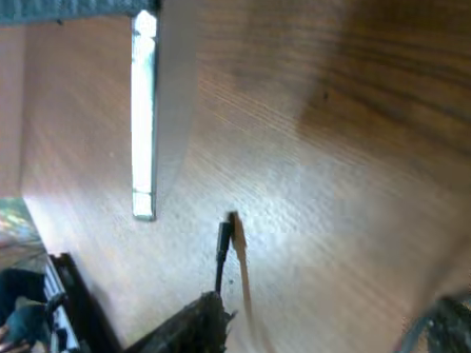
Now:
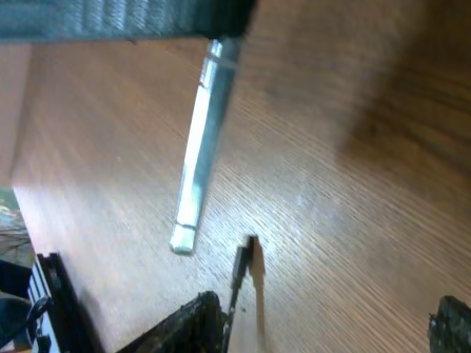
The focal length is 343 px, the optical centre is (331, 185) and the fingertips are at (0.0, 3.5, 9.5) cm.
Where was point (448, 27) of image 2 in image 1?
out of view
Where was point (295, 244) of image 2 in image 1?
[269, 215]
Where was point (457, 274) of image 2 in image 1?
[408, 223]
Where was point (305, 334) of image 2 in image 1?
[285, 296]
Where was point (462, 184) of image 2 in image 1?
[404, 138]
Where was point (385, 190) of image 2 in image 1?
[340, 152]
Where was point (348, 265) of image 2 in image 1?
[315, 227]
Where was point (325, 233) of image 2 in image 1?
[293, 200]
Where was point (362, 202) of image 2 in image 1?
[322, 166]
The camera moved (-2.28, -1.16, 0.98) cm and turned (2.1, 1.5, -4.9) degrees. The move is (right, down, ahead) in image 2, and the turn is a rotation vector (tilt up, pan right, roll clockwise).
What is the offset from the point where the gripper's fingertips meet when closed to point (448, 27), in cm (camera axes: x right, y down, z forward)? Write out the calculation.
Match in image 1: out of view, so can't triangulate
Depth: about 14.0 cm
Right of the camera = (x - centre x) * depth / focal length = (448 - 331) * 14.0 / 343 = 4.8 cm
Down from the camera = (y - centre y) * depth / focal length = (27 - 185) * 14.0 / 343 = -6.4 cm
Offset = (right, down, depth) - fingertips = (4.8, -6.4, 14.0) - (0.0, 3.5, 9.5) = (4.8, -9.9, 4.5) cm
Between the fingers? no
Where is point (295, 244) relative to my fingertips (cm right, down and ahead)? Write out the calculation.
Match in image 1: (269, 215)
Lens distortion: small
Without the rotation = (269, 215) rotated by (-2.1, -1.5, 4.9) degrees = (257, 222)
Parallax in x = 257 - 295 = -38 px
Pixels from centre = 257 - 331 = -74 px
Depth = (focal length * move right - pixels from centre * move ahead) / parallax = (343 * (-2.28) - (-74) * 0.98) / (-38) = (-782.04 - (-72.52)) / (-38) = -709.52 / (-38) = 18.7 cm
Right of the camera = (x - centre x) * depth / focal length = (295 - 331) * 18.7 / 343 = -2.0 cm
Down from the camera = (y - centre y) * depth / focal length = (244 - 185) * 18.7 / 343 = 3.2 cm
Offset = (right, down, depth) - fingertips = (-2.0, 3.2, 18.7) - (0.0, 3.5, 9.5) = (-2.0, -0.3, 9.2) cm
Between the fingers? no
